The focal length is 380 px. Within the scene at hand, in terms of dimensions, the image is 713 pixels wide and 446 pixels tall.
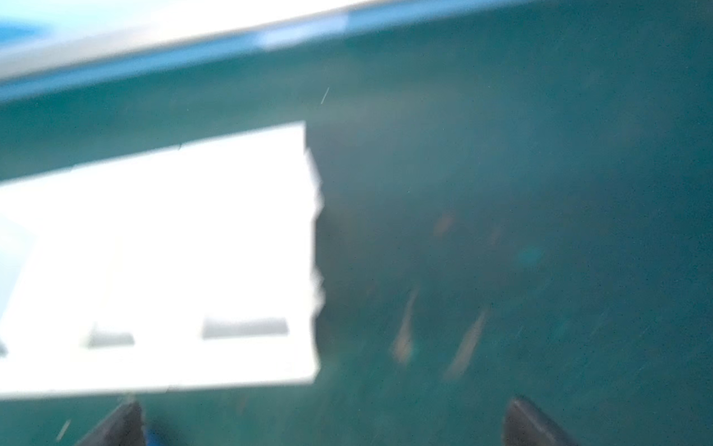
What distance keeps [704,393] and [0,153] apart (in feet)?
2.614

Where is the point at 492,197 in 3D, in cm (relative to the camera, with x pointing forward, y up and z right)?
(34.3, 2.2, 11.4)

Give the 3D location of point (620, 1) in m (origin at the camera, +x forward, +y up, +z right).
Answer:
(0.419, 0.215, 0.269)

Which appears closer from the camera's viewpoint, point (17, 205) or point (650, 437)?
point (650, 437)

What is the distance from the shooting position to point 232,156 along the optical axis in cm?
34.0

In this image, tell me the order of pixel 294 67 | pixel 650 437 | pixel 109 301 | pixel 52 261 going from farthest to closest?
1. pixel 294 67
2. pixel 109 301
3. pixel 52 261
4. pixel 650 437

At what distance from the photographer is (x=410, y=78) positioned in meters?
0.420

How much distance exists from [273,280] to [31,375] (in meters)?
0.216

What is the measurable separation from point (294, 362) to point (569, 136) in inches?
11.74

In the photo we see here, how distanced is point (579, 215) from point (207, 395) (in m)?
0.330

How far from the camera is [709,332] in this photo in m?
0.277

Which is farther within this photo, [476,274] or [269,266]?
[269,266]

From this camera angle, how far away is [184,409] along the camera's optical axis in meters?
0.299

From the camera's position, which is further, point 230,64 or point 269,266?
point 230,64

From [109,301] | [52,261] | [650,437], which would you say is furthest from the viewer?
[109,301]

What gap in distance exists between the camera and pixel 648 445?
0.254 m

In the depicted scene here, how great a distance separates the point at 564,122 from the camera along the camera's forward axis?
36.5 cm

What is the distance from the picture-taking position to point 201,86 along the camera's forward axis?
18.94 inches

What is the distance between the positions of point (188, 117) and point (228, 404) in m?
0.329

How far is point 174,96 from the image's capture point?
0.482 m

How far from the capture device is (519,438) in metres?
0.088

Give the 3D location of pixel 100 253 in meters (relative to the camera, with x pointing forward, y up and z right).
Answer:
(0.352, -0.029, -0.259)

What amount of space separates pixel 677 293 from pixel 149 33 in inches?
22.33
